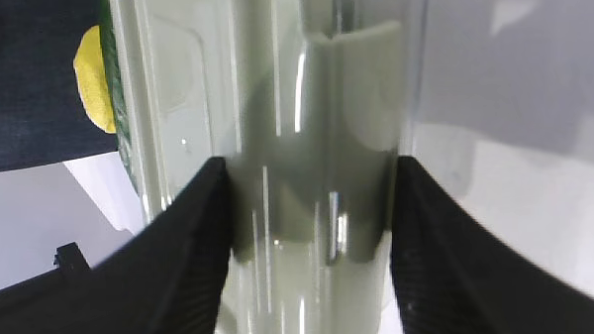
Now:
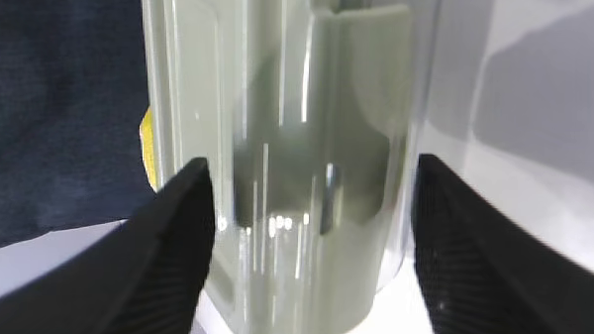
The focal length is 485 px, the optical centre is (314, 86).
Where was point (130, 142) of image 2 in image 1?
[69, 82]
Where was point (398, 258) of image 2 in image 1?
hidden
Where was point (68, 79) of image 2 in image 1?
[3, 20]
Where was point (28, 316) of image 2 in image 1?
on the gripper
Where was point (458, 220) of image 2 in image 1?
on the gripper
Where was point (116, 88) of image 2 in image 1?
[51, 29]
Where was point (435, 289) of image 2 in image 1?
on the gripper
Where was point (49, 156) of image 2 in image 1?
out of view
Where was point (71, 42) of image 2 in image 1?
out of view
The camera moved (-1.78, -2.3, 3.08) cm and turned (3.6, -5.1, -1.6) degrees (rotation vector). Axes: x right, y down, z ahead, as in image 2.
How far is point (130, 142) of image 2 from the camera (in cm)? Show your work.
In image 1: (69, 82)
Lens distortion: small
Without the rotation = (69, 82) rotated by (-3.6, 5.1, 1.6) degrees = (121, 106)
Shift in y = 106 − 142 = -36 px
Pixels from centre = 106 − 86 = 20 px
Depth = (focal length × move down − pixels from centre × move ahead) / shift = (485 × (-2.3) − 20 × 3.08) / (-36) = (-1115.5 − 61.6) / (-36) = -1177.1 / (-36) = 32.7 cm
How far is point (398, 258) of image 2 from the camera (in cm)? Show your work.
In image 1: hidden, so can't triangulate
Estimated depth ≈ 17.3 cm
